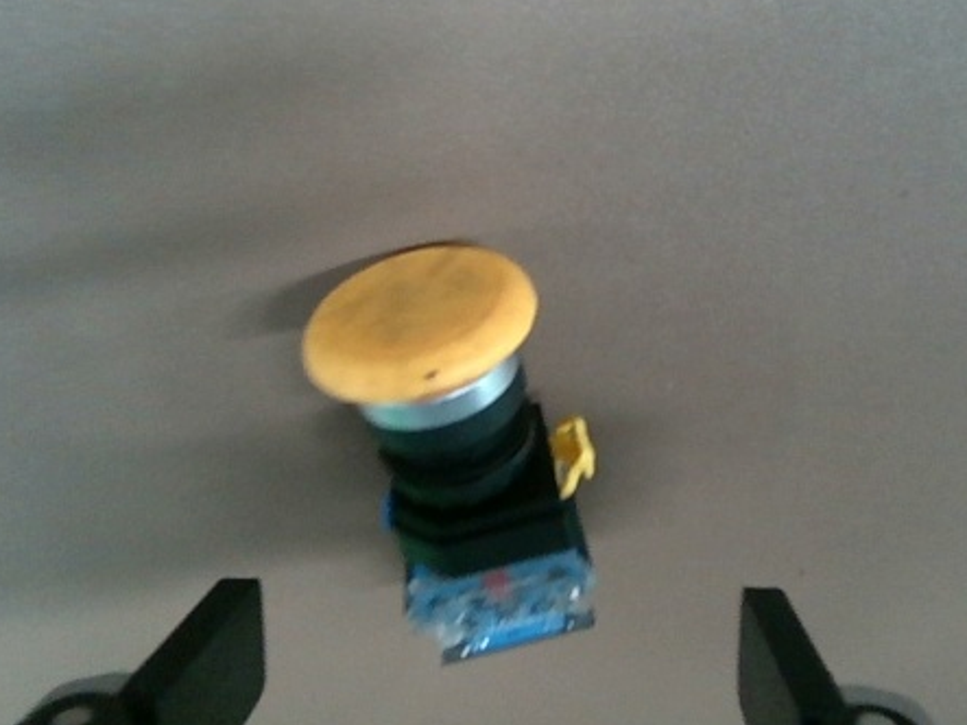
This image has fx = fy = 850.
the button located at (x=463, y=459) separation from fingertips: 43 mm.
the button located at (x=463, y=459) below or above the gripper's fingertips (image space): Above.
